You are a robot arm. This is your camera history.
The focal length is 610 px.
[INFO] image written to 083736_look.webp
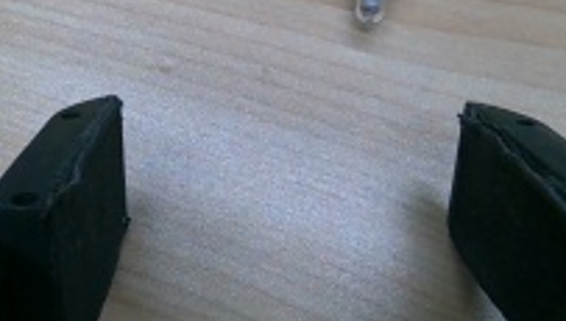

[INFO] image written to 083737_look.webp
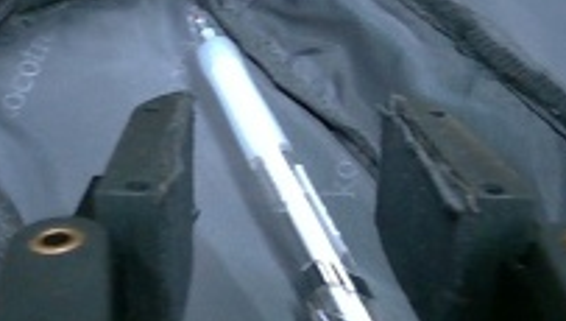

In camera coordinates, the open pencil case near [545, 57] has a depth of 0.161 metres.
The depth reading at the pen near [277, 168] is 0.161 metres.
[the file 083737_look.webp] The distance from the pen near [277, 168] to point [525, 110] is 0.062 metres.
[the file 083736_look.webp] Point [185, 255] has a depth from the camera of 0.104 metres.
